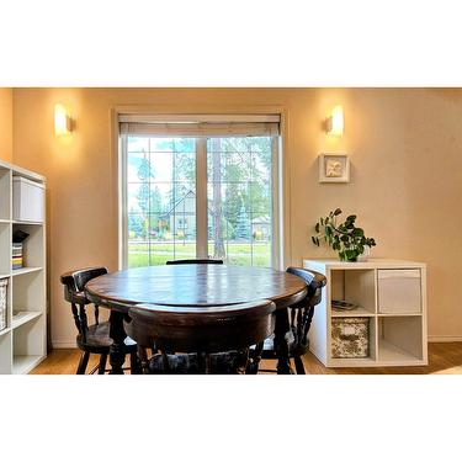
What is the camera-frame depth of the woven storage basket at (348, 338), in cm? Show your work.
Edges: (350, 317), (350, 358)
Real size across the line of sight ~ 31.0 cm
Size in the image = 358 - 317 = 41 px
Focal length ~ 310 px
Depth = focal length * real size / size in the image = 310 * 31.0 / 41 = 234.4 cm
